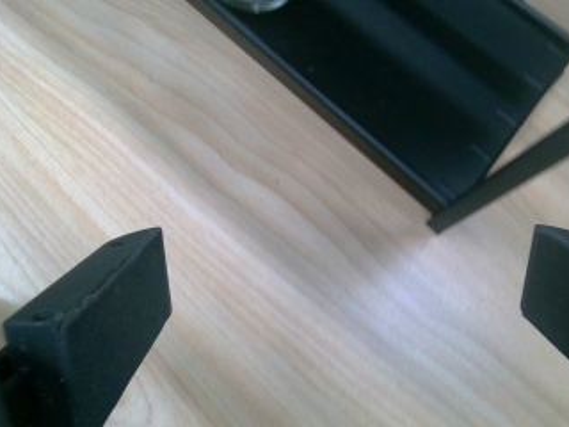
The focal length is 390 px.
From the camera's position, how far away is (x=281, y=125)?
0.803ft

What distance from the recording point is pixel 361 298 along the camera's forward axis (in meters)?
0.211

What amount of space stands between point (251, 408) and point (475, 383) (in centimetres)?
12.2

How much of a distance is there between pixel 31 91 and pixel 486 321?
0.943ft

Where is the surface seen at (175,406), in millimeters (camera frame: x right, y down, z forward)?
(-49, 87, 177)

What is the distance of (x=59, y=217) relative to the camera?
198 millimetres

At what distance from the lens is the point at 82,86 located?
0.226 metres

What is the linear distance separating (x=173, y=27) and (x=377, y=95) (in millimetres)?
140

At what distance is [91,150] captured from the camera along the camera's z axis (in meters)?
0.213

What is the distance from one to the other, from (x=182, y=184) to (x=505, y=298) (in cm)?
20.3

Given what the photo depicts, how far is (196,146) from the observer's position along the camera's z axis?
0.227m

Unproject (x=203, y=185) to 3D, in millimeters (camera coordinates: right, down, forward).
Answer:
(-44, -15, 218)

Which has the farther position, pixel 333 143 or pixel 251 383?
pixel 333 143

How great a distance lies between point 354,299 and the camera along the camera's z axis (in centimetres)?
21.0

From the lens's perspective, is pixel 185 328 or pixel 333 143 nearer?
pixel 185 328

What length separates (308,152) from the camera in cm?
24.1
